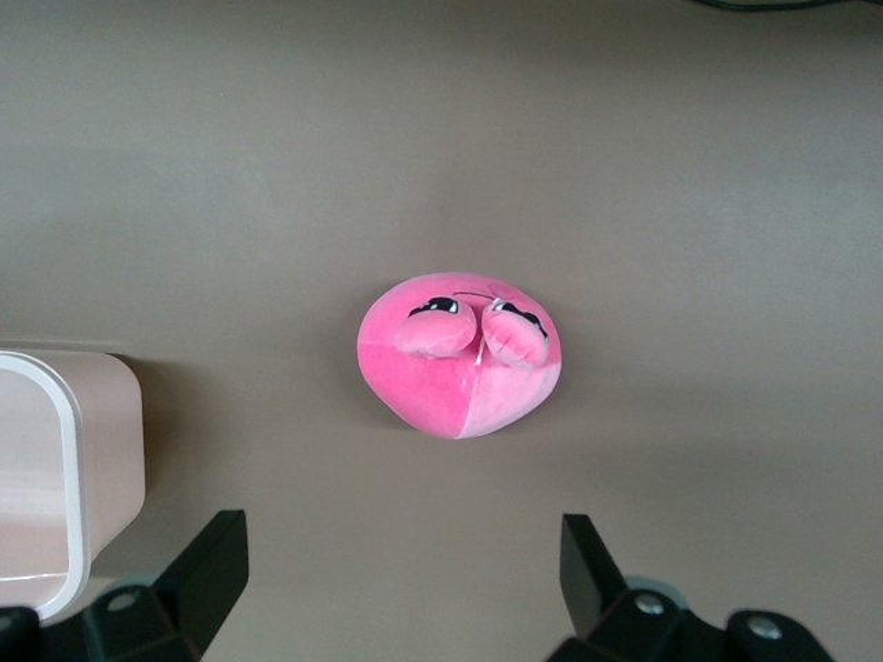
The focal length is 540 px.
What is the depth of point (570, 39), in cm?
51.9
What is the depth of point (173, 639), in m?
0.093
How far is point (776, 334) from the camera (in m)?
0.549
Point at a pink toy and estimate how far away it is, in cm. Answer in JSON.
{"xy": [458, 366], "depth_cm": 41.0}
